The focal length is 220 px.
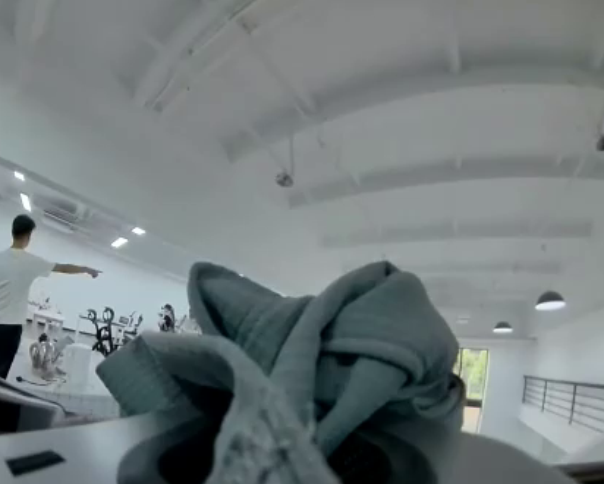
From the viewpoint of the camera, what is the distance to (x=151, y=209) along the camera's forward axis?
83.67 inches

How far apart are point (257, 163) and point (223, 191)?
2.047ft

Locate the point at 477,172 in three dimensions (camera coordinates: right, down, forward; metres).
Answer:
(2.408, -1.040, 2.680)

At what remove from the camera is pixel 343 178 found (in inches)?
136.07

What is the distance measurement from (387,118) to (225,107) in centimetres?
184.9

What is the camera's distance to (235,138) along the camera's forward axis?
2.81m

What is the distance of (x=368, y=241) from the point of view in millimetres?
4680

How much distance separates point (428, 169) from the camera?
3024 mm

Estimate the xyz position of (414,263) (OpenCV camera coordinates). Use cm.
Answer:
(276.2, 45.5, 518.7)

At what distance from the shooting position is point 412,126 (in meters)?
2.45

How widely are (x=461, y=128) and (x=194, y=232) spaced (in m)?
3.42

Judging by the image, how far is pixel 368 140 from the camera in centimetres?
276.6

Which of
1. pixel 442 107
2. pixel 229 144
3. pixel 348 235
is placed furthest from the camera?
pixel 348 235

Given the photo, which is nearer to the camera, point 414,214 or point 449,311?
point 414,214

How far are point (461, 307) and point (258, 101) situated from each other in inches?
259.34

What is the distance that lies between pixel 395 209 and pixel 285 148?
7.123ft

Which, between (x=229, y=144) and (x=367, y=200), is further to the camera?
(x=367, y=200)

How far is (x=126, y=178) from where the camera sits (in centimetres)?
191.6

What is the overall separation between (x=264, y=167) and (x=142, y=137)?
1.66 meters

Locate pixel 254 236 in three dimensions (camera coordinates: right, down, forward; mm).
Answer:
(-755, -92, 3496)

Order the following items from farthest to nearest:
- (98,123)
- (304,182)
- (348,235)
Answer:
(348,235) > (304,182) > (98,123)

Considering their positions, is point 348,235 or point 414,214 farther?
point 348,235

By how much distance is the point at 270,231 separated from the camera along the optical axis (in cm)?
383.8
